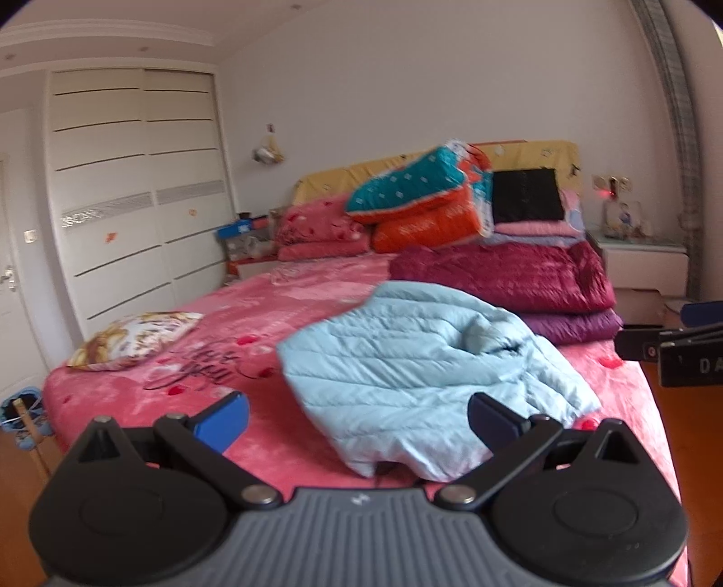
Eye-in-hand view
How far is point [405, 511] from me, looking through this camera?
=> Close to 2.2 in.
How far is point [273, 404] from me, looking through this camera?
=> Close to 21.5 in.
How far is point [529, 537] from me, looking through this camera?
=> Close to 1.7 in.
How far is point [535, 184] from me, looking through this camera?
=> Close to 54.7 in.
